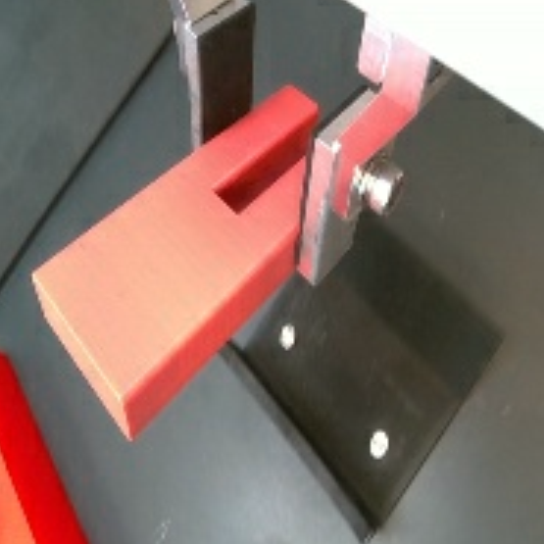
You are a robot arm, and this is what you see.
what depth is the surface at (x=345, y=219) at
a: 2.8 centimeters
b: 12.7 centimeters
c: 27.0 centimeters
d: 6.0 centimeters
-> b
What's nearer the camera in this picture, the surface at (x=392, y=236) or the surface at (x=148, y=177)?
a: the surface at (x=148, y=177)
b: the surface at (x=392, y=236)
-> b
what depth is the surface at (x=177, y=513) at
a: 14.6 centimeters
b: 30.7 centimeters
-> b
